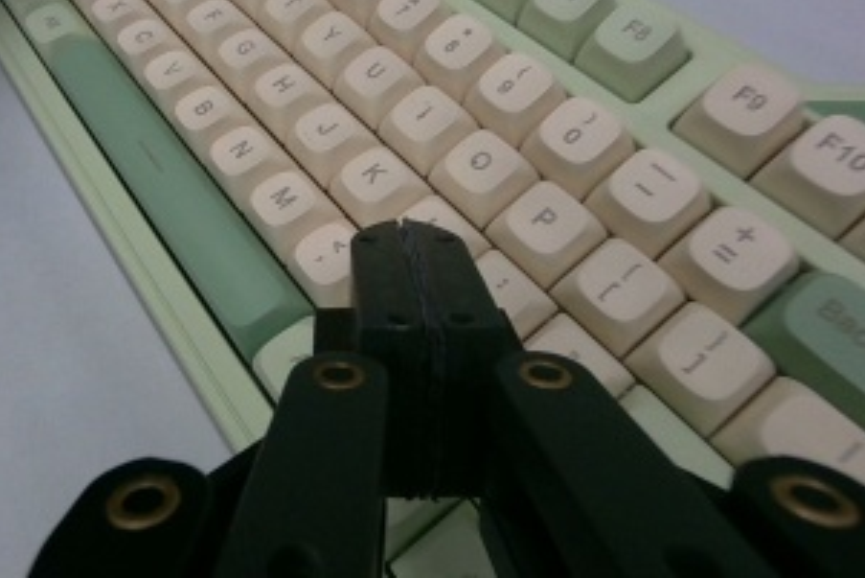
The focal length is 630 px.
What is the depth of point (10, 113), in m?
0.22
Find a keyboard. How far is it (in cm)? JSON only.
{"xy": [311, 64], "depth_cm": 16.4}
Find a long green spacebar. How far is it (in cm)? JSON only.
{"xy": [251, 297], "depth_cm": 13.2}
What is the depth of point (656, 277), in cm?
11.5
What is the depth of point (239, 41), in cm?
17.0
